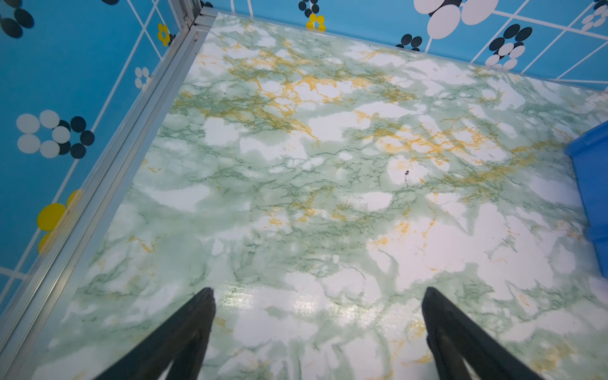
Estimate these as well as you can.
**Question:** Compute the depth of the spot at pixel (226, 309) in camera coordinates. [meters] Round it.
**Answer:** 0.20 meters

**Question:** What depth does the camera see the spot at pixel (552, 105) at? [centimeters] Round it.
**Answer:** 41 centimeters

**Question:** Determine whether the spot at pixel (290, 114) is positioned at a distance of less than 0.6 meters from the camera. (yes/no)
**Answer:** yes

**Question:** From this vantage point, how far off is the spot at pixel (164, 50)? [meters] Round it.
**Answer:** 0.37 meters

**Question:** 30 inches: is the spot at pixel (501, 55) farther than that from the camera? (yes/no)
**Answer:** no

